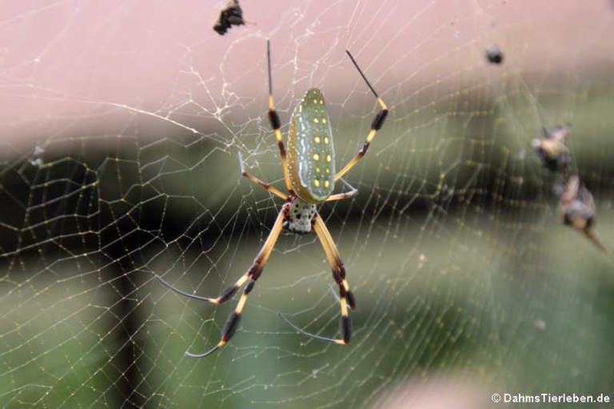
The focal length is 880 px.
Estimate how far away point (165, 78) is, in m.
0.233
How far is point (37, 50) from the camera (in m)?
0.201
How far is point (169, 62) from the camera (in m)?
0.228
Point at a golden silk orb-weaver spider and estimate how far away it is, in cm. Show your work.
Position in the image: (302, 199)
Opposite edges: (206, 355), (348, 53)
Span in the image = √((348 − 206)² + (355 − 53)²) = 334 px
True span ≈ 8.1 cm
Distance from the camera = focal length × true span / span in the image = 880 × 8.1 / 334 = 21.3 cm
